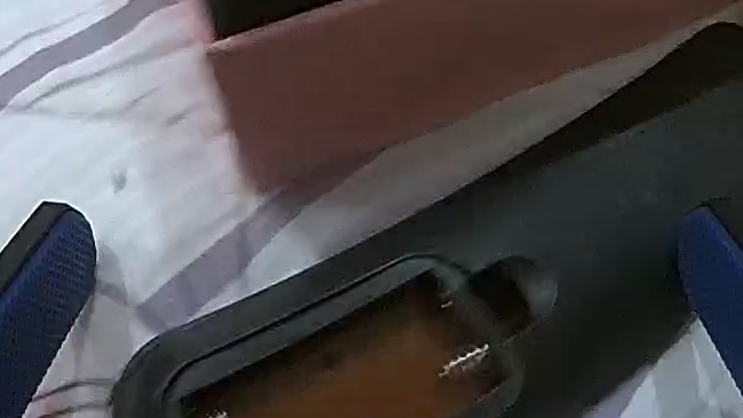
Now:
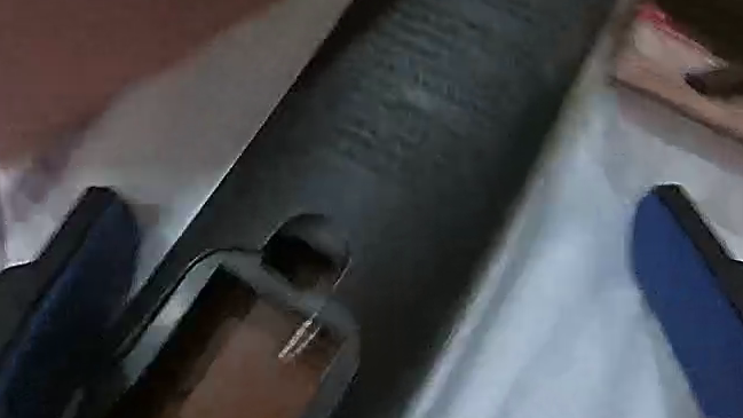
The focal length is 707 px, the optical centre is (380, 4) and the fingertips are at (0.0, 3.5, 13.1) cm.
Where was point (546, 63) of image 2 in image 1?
out of view
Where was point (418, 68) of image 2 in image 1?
[661, 170]
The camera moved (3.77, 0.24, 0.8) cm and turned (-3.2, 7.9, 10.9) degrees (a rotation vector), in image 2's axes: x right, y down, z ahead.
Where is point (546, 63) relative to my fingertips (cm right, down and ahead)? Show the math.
Match in image 1: out of view, so can't triangulate
Depth by eye ~ 11.7 cm
Right of the camera = (x - centre x) * depth / focal length = (546 - 380) * 11.7 / 707 = 2.7 cm
Down from the camera = (y - centre y) * depth / focal length = (63 - 4) * 11.7 / 707 = 1.0 cm
From the fingertips = (right, down, depth) - fingertips = (2.7, 1.0, 11.7) - (0.0, 3.5, 13.1) = (2.7, -2.5, -1.4) cm
Between the fingers? no
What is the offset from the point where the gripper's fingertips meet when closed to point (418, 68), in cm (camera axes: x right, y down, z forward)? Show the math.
Match in image 1: (661, 170)
Lens distortion: too large to triangulate
Depth by eye ~ 11.4 cm
Right of the camera = (x - centre x) * depth / focal length = (418 - 380) * 11.4 / 707 = 0.6 cm
Down from the camera = (y - centre y) * depth / focal length = (68 - 4) * 11.4 / 707 = 1.0 cm
From the fingertips = (right, down, depth) - fingertips = (0.6, 1.0, 11.4) - (0.0, 3.5, 13.1) = (0.6, -2.5, -1.7) cm
Between the fingers? no
